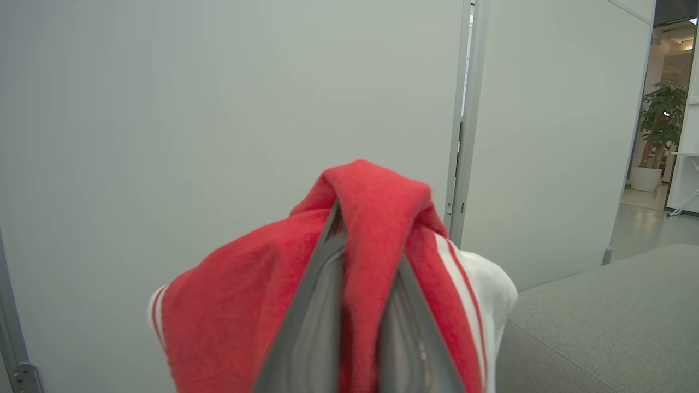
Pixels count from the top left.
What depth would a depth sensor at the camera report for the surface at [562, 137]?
90.0 cm.
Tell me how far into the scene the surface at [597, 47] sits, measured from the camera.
86.0 cm.
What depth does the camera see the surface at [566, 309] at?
54.6 cm.
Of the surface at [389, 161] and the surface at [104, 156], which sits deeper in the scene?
The surface at [389, 161].
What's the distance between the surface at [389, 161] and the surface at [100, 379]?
85.1 cm.
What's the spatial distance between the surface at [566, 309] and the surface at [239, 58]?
84.1 cm.
